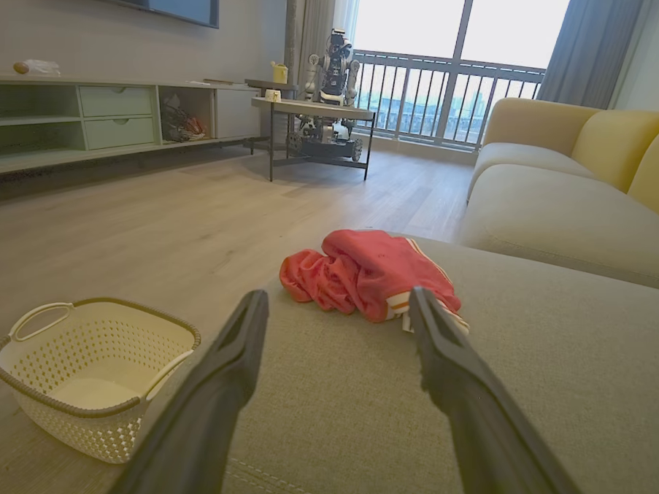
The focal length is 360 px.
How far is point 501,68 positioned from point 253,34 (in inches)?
95.24

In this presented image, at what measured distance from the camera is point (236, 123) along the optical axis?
2.69 m

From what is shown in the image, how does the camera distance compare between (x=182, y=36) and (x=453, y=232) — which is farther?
(x=182, y=36)

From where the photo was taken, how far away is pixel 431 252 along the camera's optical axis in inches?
20.65

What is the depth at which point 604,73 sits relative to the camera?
10.111 ft

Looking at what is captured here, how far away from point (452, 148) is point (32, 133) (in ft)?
11.86

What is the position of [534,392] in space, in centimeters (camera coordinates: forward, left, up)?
(27.8, -16.8, -11.9)

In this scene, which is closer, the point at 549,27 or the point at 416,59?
the point at 549,27

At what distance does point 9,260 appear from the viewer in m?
1.11

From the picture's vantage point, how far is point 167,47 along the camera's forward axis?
2.47m

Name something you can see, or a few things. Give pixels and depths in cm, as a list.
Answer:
- small table (318, 111): 215.4 cm
- garment (372, 275): 34.0 cm
- low cabinet (72, 122): 170.1 cm

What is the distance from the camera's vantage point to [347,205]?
79.14 inches

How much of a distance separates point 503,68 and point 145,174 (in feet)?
11.36

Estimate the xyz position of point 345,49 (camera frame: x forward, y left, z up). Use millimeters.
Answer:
(3027, -135, 1630)

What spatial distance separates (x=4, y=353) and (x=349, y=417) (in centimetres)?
63.7

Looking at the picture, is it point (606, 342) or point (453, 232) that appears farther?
point (453, 232)

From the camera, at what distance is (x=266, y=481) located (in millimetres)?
227

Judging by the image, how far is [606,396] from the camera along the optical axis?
276mm
